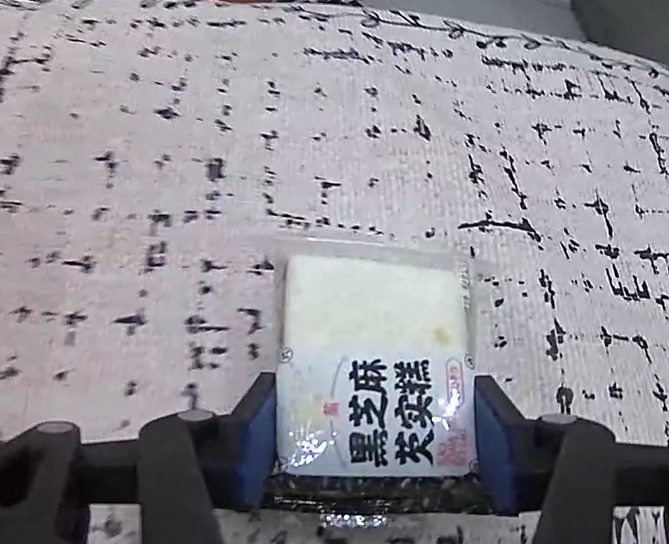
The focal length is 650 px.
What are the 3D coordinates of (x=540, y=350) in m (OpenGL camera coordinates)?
(0.070, -0.027, -0.210)

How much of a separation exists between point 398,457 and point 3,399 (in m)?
0.123

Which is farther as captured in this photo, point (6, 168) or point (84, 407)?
point (6, 168)

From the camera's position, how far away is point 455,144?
249 mm

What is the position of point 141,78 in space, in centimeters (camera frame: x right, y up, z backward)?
(-8.0, 7.8, -24.9)

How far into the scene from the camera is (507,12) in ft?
3.925

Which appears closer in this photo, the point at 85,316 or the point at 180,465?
the point at 180,465

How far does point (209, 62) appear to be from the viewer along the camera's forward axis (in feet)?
0.867

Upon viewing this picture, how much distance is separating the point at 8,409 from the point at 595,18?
134.4 centimetres

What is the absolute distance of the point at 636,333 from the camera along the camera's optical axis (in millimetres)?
222

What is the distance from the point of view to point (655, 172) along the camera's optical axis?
0.266 m

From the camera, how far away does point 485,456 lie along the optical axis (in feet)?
0.412

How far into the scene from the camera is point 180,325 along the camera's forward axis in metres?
0.200

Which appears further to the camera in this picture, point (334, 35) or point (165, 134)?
point (334, 35)

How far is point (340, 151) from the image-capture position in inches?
9.74

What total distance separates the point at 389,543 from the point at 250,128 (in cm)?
16.2

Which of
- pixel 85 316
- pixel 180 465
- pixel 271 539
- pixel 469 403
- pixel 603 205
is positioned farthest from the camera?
pixel 603 205

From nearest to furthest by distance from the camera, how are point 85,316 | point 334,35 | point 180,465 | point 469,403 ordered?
point 180,465, point 469,403, point 85,316, point 334,35

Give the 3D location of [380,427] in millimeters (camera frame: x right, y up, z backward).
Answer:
(10, -35, -141)

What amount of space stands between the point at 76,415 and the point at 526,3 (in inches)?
51.61

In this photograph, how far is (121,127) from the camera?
23.5 cm

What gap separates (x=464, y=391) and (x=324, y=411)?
0.033 m

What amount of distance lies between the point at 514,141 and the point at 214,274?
0.142 m
